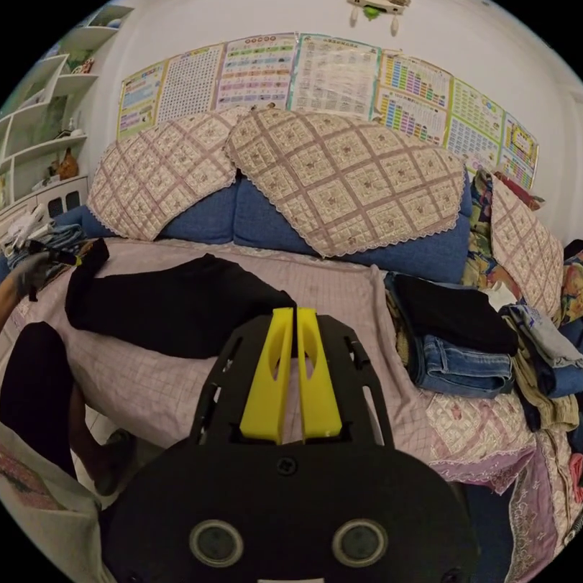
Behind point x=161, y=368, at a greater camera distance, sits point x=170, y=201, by 16.1 inches.
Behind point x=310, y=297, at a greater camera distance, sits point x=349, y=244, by 5.7 inches.
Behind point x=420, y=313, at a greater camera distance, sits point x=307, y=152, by 11.6 inches.
